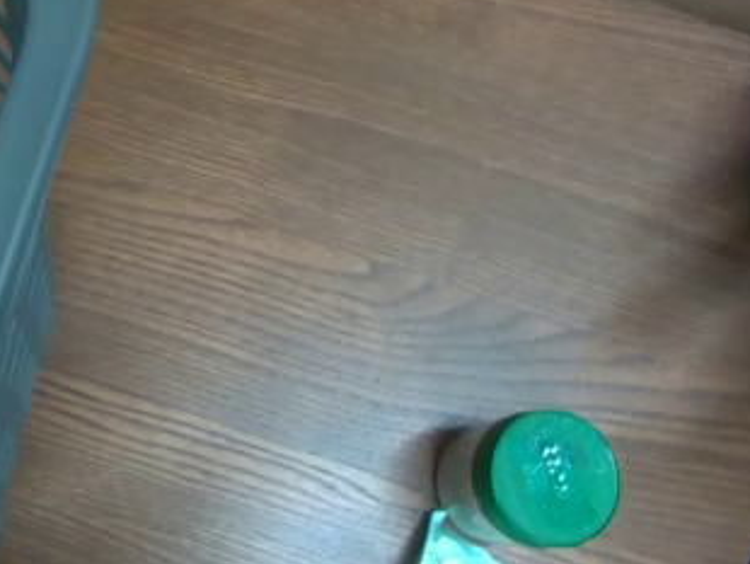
What's the biggest dimension of the jar?
9.8 cm
What's the grasp width for the jar?
6.2 cm
If I'm looking through this camera, how far away is the jar?
37.3 cm
